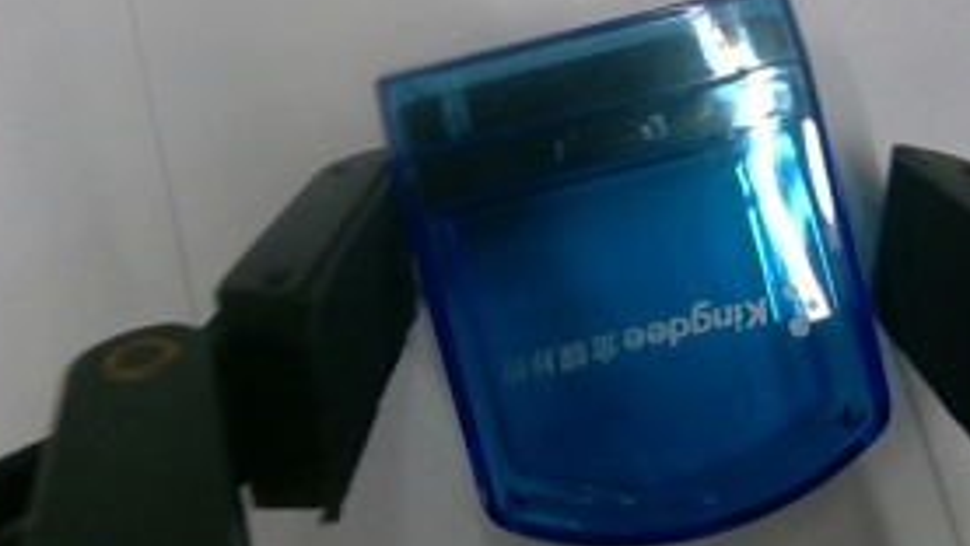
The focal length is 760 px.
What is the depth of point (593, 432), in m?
0.08
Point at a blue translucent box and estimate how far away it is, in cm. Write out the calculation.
Location: (635, 274)
Opposite edges: (578, 34), (706, 532)
Span in the image = √((706 - 578)² + (532 - 34)²) = 514 px
Actual span ≈ 5.8 cm
Depth = focal length × actual span / span in the image = 760 × 5.8 / 514 = 8.6 cm
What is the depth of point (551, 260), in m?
0.09
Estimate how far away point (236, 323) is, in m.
0.06
